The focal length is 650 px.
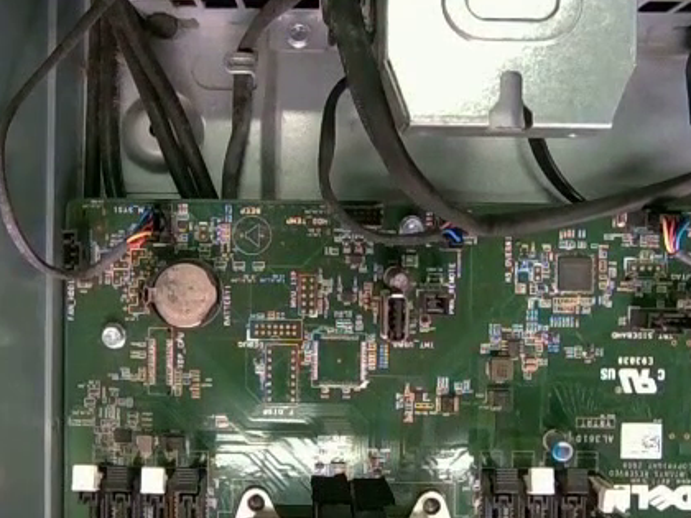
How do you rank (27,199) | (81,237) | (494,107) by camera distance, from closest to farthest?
(494,107), (27,199), (81,237)

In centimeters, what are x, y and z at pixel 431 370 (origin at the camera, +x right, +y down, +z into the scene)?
(2.7, 3.5, 20.9)

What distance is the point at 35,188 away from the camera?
18.8 cm

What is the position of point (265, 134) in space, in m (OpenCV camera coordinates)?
(-0.027, -0.042, 0.220)

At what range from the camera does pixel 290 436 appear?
8.18 inches

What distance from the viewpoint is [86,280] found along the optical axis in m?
0.204

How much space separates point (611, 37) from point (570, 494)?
13.2cm

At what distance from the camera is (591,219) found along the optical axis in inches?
7.93

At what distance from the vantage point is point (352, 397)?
0.683 feet

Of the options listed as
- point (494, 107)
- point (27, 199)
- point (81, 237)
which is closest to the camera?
point (494, 107)

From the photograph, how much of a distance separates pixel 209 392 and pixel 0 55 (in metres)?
0.115

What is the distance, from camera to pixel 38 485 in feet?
0.638

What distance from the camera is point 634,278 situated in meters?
0.210

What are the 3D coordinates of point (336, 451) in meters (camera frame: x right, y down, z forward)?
(-0.003, 0.061, 0.208)

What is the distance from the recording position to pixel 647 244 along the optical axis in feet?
0.689

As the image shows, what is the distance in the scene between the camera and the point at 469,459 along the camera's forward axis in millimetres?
210

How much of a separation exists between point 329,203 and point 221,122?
5.2 cm

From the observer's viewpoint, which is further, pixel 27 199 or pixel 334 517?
pixel 27 199

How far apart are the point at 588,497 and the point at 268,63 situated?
172mm

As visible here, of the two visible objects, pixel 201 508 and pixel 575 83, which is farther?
pixel 201 508

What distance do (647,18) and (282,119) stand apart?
4.92 inches

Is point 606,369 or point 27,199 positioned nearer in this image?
point 27,199

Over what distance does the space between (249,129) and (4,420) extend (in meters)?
0.117
